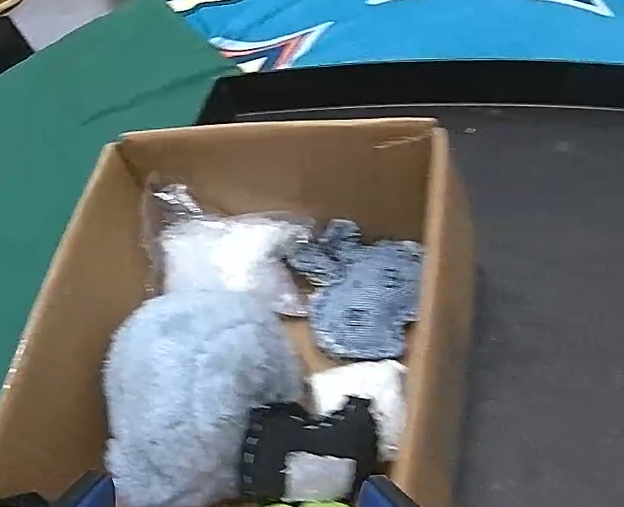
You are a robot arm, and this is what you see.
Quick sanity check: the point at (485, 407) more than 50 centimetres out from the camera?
no

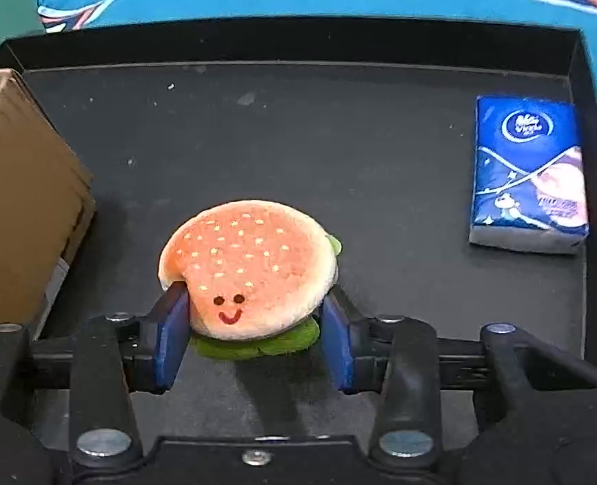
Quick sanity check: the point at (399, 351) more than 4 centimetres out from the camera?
yes

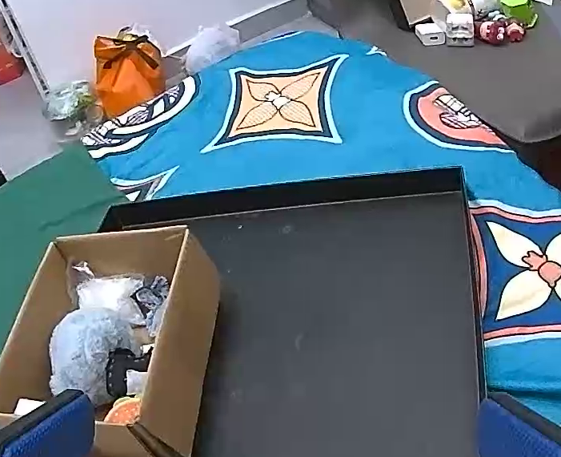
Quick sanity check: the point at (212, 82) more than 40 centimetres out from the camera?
yes

